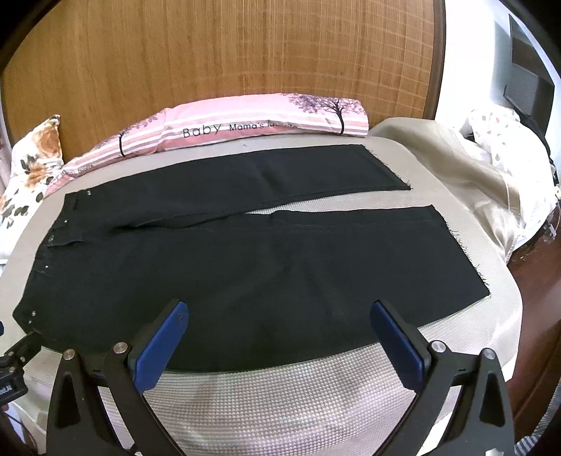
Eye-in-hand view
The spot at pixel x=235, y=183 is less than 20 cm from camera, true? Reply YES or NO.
NO

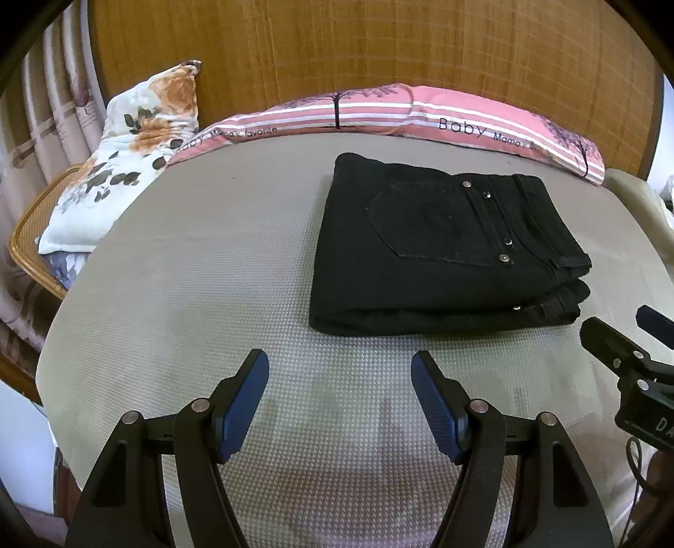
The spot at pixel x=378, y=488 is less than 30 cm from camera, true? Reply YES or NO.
YES

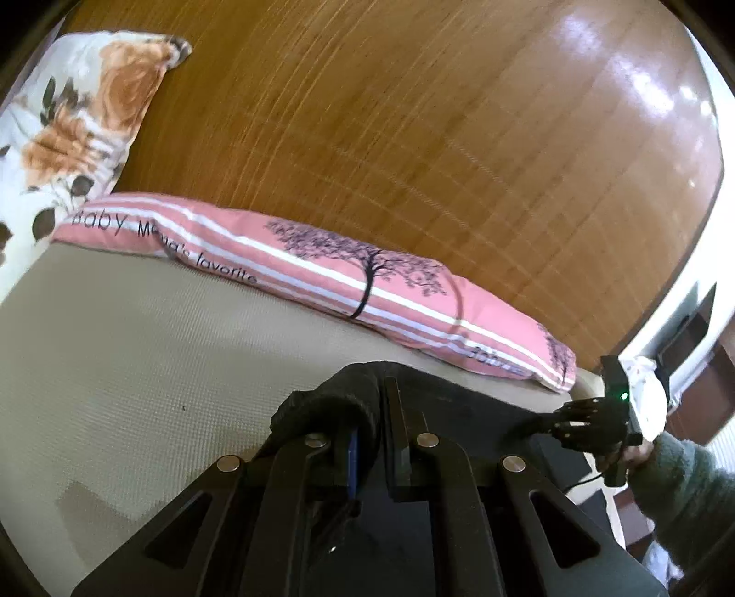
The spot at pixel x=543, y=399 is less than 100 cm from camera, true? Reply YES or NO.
YES

